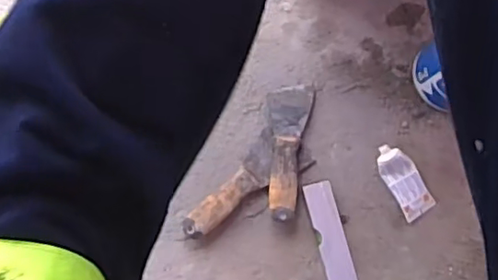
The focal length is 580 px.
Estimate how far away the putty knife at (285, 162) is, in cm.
71.0
